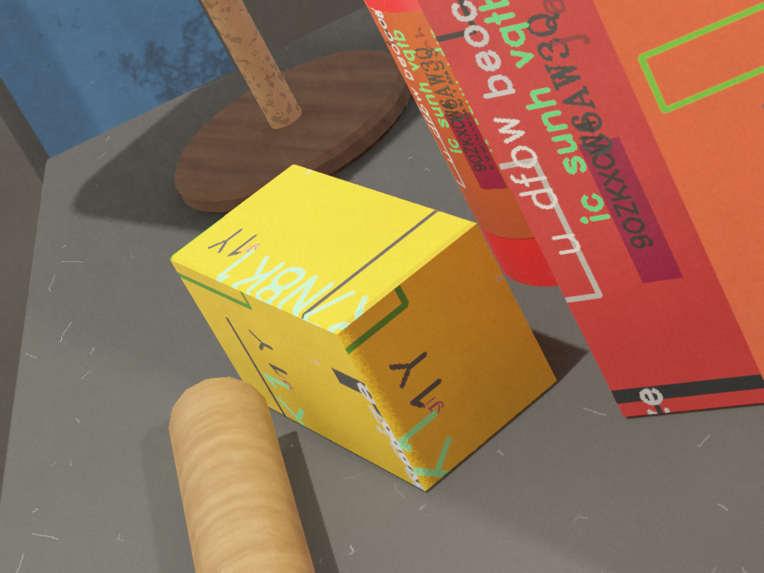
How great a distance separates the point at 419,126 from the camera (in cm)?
62.1

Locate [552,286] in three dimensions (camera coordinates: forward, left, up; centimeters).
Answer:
(50.9, -4.2, 0.0)

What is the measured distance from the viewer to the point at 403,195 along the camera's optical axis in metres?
0.59

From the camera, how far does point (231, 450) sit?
0.46m

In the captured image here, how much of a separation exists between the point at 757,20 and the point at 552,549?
167mm

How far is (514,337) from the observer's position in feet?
1.52

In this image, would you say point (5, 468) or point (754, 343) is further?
point (5, 468)

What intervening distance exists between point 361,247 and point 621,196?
2.98 inches

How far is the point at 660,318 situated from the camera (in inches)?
16.83

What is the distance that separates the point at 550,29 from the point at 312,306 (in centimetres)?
9.3

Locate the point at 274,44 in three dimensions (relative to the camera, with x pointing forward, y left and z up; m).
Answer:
(1.981, 0.102, 0.231)

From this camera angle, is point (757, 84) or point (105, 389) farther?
point (105, 389)

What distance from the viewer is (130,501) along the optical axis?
515mm

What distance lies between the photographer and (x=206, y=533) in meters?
0.44

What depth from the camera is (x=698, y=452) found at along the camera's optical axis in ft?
1.41

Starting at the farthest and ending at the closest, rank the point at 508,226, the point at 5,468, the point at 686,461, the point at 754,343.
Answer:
the point at 5,468
the point at 508,226
the point at 686,461
the point at 754,343

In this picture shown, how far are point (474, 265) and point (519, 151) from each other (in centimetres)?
4.6

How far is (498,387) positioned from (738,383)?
0.194 ft

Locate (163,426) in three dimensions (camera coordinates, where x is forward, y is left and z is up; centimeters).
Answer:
(54.0, 5.7, -3.7)

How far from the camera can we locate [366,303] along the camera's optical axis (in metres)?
0.44

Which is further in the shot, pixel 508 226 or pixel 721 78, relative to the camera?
pixel 508 226

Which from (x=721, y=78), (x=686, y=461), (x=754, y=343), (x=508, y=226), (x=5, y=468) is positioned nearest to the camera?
(x=721, y=78)

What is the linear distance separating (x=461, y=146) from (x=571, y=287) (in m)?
0.07
